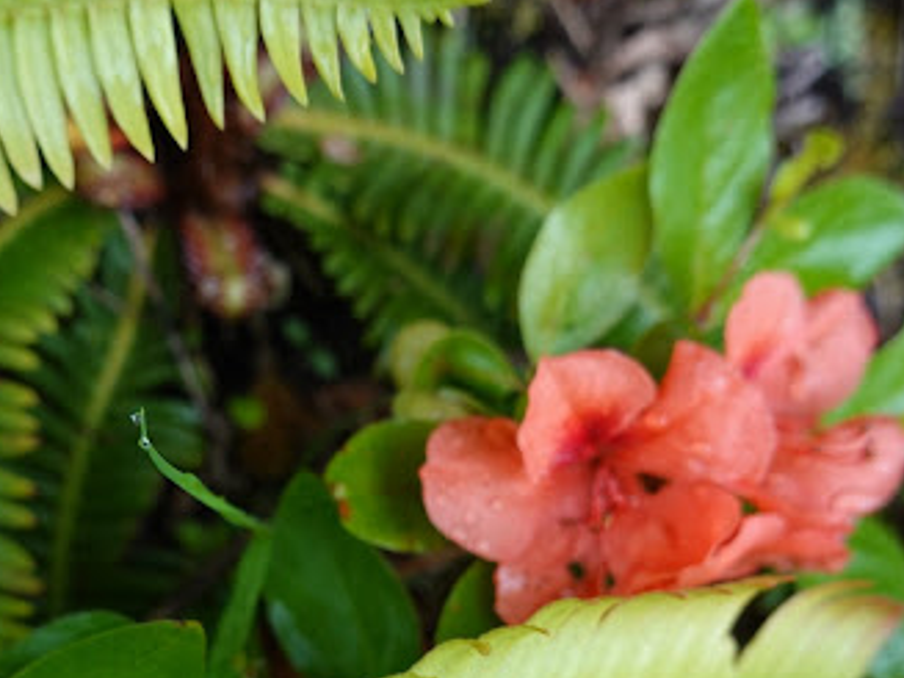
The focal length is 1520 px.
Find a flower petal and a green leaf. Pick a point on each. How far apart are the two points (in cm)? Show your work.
Flower petal: pixel (501, 496), depth ≈ 24.5 cm
Green leaf: pixel (711, 156), depth ≈ 26.9 cm
Offset across the image ≈ 7.2 cm
Depth offset = 26.9 − 24.5 = 2.4 cm
Total distance = √(offset across the image² + depth offset²) = √(7.2² + 2.4²) = 7.6 cm
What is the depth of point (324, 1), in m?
0.228
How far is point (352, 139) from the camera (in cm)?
34.0
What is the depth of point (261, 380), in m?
0.352
